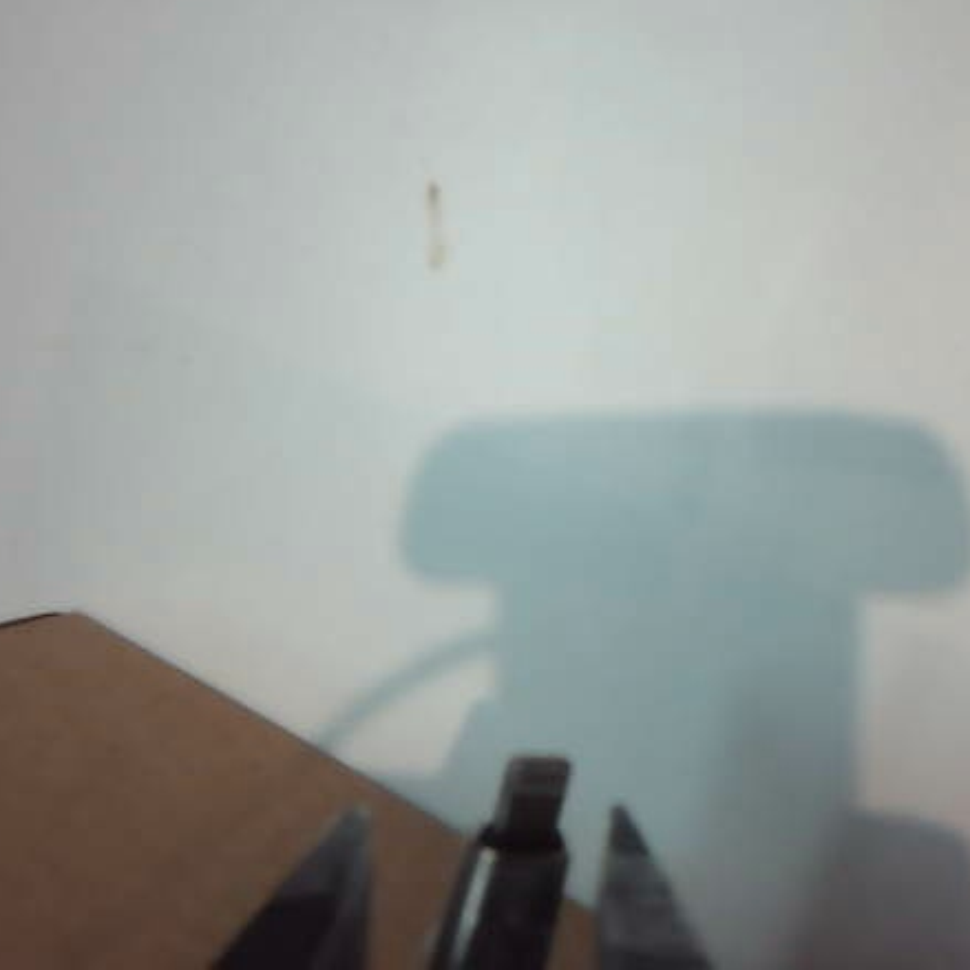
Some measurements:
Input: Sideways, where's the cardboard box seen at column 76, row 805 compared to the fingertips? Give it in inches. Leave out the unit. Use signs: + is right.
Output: -2.4
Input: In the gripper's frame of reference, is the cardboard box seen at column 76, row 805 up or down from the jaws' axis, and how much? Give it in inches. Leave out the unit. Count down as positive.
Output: 1.2
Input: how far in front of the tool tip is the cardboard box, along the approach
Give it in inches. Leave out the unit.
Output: 1.2
